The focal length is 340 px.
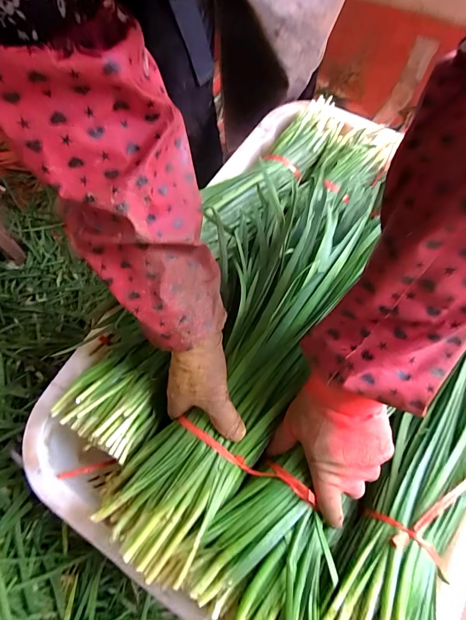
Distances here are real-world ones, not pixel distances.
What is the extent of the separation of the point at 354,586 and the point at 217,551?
0.12 metres

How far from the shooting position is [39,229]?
2.873ft

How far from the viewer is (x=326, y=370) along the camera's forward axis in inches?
10.72

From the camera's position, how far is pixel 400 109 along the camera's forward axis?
0.96 meters

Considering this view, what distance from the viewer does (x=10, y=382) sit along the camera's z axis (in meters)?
0.57

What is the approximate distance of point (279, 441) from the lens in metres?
0.35

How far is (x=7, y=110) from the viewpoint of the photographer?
0.682ft

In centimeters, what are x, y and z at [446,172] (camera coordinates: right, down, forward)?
(12.3, -7.9, 19.7)

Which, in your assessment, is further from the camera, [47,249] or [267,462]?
[47,249]

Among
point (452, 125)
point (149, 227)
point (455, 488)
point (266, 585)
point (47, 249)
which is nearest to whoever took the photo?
point (452, 125)

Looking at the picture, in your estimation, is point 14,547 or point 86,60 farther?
point 14,547

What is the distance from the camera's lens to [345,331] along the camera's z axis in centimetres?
26.7

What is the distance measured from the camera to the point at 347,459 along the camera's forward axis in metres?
0.31

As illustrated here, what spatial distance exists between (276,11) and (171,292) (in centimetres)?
40.3

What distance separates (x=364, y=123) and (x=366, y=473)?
0.47 meters

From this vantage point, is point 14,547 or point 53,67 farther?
point 14,547

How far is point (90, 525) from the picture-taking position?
358mm

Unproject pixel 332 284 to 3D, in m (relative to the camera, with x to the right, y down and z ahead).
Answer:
(0.109, -0.028, 0.376)

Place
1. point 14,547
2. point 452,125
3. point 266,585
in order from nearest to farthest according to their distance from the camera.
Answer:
point 452,125 → point 266,585 → point 14,547

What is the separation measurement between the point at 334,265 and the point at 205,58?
1.068ft

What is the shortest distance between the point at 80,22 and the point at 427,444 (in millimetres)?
458

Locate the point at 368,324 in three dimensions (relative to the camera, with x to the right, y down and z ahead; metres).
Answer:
(0.101, 0.011, 0.257)

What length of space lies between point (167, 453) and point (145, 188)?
25.2cm
